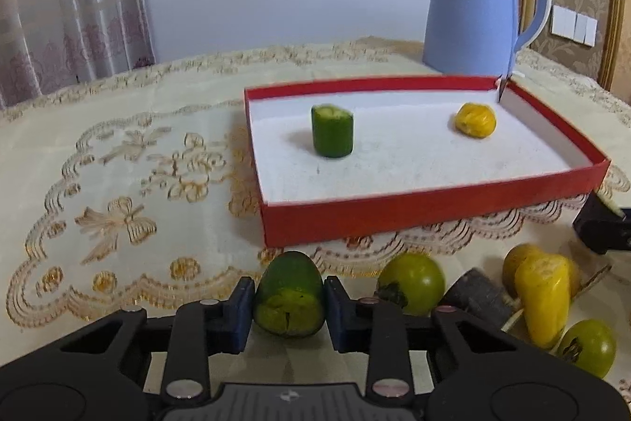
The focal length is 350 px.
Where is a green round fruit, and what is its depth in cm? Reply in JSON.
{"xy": [413, 277], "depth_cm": 15.2}
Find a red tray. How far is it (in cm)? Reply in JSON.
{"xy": [427, 210], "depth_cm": 20.7}
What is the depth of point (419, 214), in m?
0.208
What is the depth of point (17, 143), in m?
0.357
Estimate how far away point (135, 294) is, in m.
0.183
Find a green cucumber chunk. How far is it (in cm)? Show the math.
Pixel: (332, 130)
Edges: (332, 105), (332, 158)
Size in the image = 158 - 105 = 53 px
Real size: about 4.4 cm
Distance = focal length * real size / size in the image = 350 * 4.4 / 53 = 29.1 cm
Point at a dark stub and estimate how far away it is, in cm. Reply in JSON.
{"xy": [479, 302], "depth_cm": 13.6}
